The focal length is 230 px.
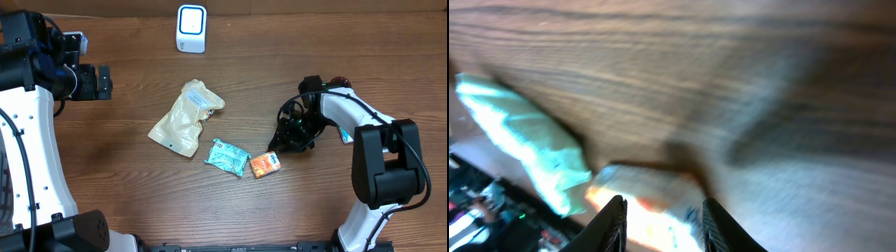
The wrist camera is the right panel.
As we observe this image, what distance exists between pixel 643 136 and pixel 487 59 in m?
0.127

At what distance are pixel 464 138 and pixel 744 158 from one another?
1.758 feet

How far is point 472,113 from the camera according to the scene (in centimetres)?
27.6

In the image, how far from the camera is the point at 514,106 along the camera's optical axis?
15.3 cm

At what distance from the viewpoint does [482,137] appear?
1.092ft

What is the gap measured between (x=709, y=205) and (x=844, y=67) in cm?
5.9

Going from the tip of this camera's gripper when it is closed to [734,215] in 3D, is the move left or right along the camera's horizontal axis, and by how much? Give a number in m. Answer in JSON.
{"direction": "right", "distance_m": 0.036}

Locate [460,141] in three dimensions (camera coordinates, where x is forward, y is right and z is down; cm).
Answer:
(46.9, -43.9, 3.5)

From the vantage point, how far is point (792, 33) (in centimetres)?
5.6

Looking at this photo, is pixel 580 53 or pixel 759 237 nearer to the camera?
pixel 580 53

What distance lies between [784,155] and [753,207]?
41 mm

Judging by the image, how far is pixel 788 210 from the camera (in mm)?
99

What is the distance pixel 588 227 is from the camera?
0.067 m

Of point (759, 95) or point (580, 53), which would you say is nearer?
point (759, 95)

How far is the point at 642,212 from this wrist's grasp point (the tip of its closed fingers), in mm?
26

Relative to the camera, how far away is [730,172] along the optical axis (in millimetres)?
102

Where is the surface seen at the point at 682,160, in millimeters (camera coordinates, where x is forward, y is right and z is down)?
(115, 6, 18)

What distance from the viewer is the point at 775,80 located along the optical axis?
2.59 inches

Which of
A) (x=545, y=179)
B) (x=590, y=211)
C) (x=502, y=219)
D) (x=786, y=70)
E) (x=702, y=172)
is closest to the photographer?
(x=786, y=70)

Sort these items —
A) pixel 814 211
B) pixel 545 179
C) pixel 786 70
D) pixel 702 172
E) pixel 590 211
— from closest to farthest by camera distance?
pixel 786 70 → pixel 814 211 → pixel 702 172 → pixel 545 179 → pixel 590 211

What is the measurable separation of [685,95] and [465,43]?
0.559 ft

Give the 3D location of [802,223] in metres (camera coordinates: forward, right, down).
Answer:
(0.100, 0.059, 0.044)

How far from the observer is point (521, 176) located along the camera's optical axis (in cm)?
37.8

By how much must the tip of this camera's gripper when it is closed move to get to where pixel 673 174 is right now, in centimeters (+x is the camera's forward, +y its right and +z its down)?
(3.1, 0.2, -0.7)

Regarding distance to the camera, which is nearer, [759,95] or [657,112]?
[759,95]

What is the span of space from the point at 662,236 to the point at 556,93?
0.337ft

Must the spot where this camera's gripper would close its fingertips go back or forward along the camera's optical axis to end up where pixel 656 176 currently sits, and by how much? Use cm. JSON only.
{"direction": "forward", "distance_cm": 3.4}
